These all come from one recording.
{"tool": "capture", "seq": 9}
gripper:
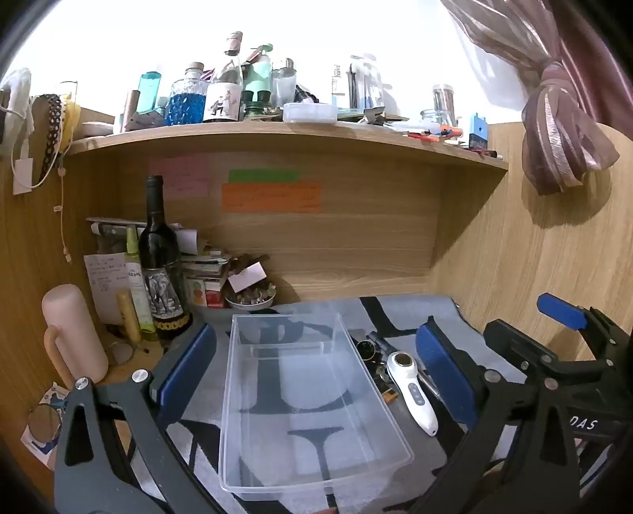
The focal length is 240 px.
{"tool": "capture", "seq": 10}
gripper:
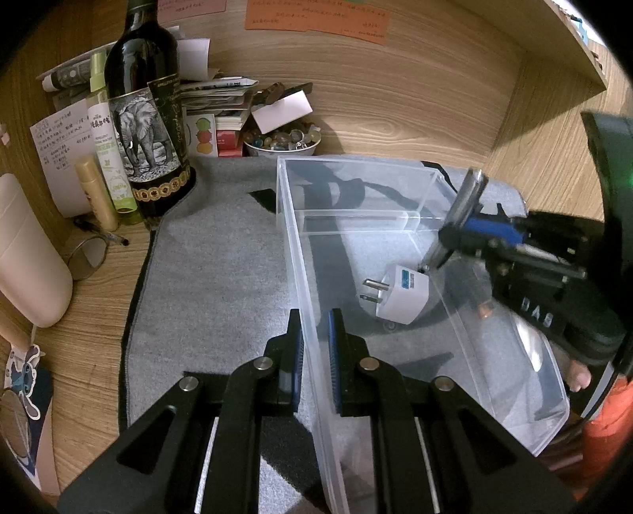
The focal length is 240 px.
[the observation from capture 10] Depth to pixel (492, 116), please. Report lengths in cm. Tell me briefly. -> Roughly 35.2 centimetres.
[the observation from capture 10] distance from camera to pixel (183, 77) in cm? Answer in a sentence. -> It's roughly 18.6 centimetres from the lens.
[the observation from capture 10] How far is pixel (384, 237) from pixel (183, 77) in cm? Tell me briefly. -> About 29.1 centimetres, straight-line.
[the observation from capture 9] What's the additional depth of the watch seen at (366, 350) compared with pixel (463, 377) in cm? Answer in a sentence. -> Depth difference is 31.9 centimetres.
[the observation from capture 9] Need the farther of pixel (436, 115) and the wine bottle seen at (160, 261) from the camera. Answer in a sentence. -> It's pixel (436, 115).
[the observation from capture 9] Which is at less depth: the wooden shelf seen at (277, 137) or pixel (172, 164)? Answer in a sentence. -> That's the wooden shelf seen at (277, 137).
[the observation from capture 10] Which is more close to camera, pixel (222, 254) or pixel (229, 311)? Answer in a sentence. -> Pixel (229, 311) is nearer.
